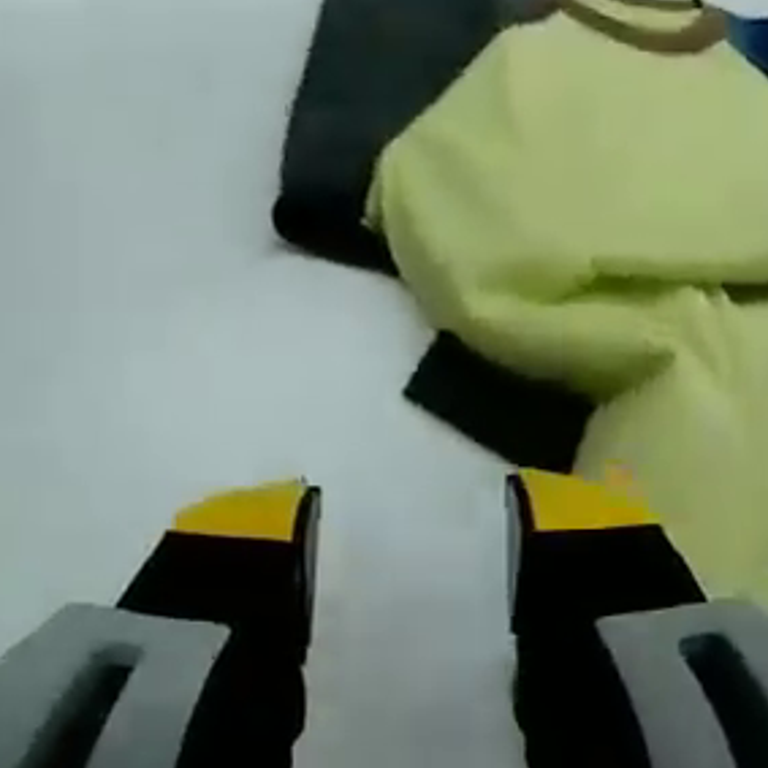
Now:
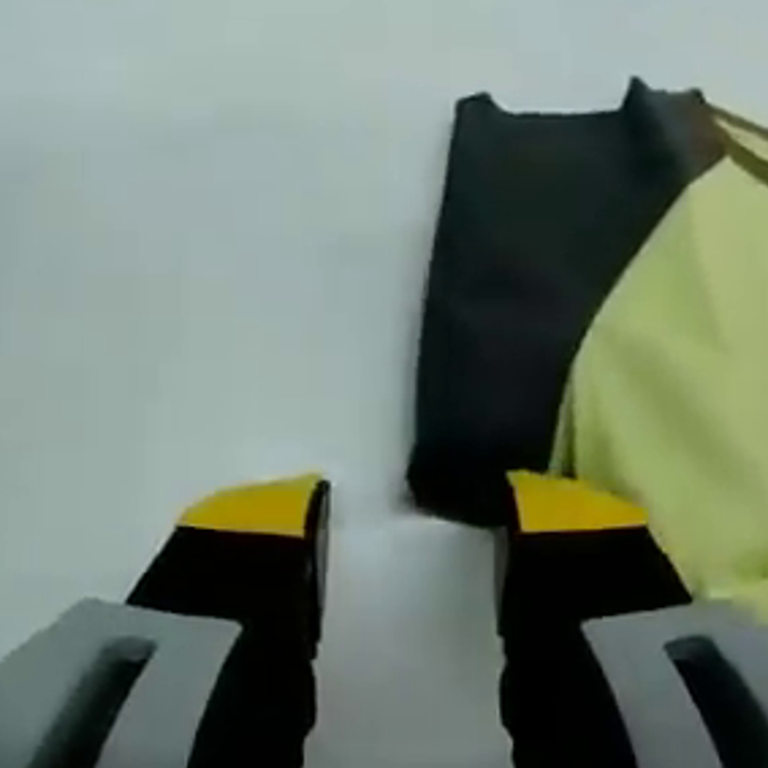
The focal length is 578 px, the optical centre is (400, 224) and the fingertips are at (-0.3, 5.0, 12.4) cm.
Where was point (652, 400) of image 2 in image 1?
[448, 176]
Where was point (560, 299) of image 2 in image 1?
[383, 109]
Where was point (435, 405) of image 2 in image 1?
[290, 180]
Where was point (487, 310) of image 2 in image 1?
[321, 114]
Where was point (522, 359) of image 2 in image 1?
[342, 143]
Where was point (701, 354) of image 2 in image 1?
[497, 146]
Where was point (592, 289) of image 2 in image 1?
[413, 103]
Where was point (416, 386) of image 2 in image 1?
[279, 172]
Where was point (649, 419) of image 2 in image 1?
[444, 189]
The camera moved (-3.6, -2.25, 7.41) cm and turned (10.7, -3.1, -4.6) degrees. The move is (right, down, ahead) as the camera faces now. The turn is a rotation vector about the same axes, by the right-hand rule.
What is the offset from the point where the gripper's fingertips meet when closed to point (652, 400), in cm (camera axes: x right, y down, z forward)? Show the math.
Match in image 1: (448, 176)
Lens distortion: too large to triangulate
Estimated depth: about 14.0 cm
Right of the camera: about 6.8 cm
Down from the camera: about 4.7 cm
From the fingertips = (right, down, depth) - fingertips = (6.8, 4.7, 14.0) - (-0.3, 5.0, 12.4) = (7.1, -0.3, 1.6) cm
Would the fingertips close on that exact spot? no
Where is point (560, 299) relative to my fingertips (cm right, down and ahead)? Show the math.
Match in image 1: (383, 109)
Lens distortion: small
With the camera's turn undone = (383, 109) rotated by (-10.7, 3.1, 4.6) degrees = (419, 219)
Parallax in x = 419 - 560 = -141 px
Pixels from centre = 419 - 400 = 19 px
Depth = (focal length * move right - pixels from centre * move ahead) / parallax = (578 * (-3.6) - 19 * 7.41) / (-141) = (-2080.8 - 140.79) / (-141) = -2221.59 / (-141) = 15.8 cm
Right of the camera: about 4.5 cm
Down from the camera: about 2.1 cm
From the fingertips = (right, down, depth) - fingertips = (4.5, 2.1, 15.8) - (-0.3, 5.0, 12.4) = (4.8, -2.9, 3.4) cm
Would the fingertips close on that exact spot? no
